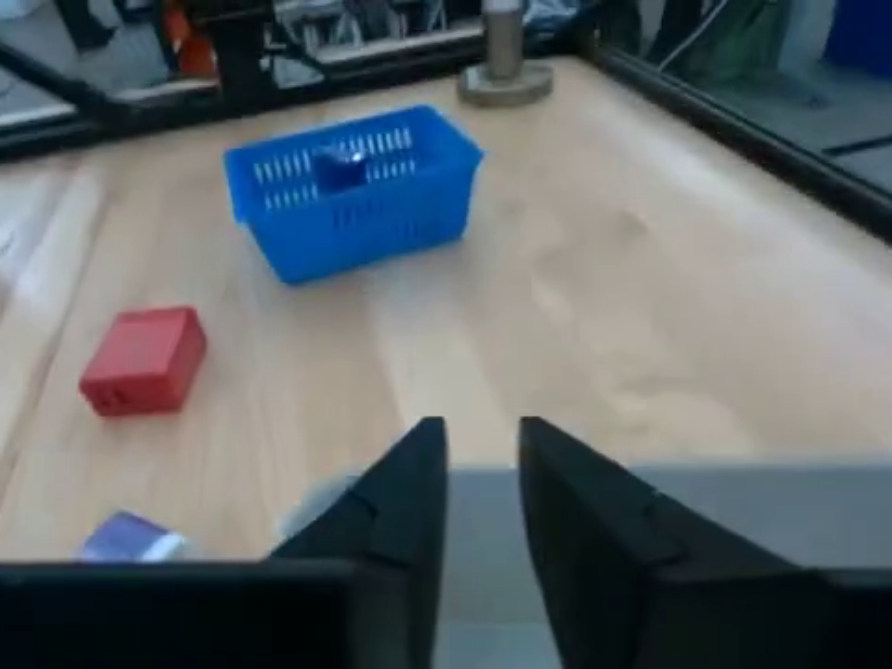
Question: How far does the TCP still need to travel forward to reach the level of the blue basket at (322, 231)? Measure in cm. Answer in a sentence.
Answer: Moving straight along its axis, the tool tip reaches the level of the blue basket at (322, 231) after 26.4 centimeters.

Question: fingertips—the red block at (142, 370) distance? Measure in cm. Answer in a sentence.
Answer: The straight-line distance between the gripper tips and the red block at (142, 370) is 24.2 centimeters.

Question: Figure out whether the blue basket at (322, 231) lies left or right of the hand. Answer in a sentence.
Answer: Relative to the end effector, the blue basket at (322, 231) falls on the left.

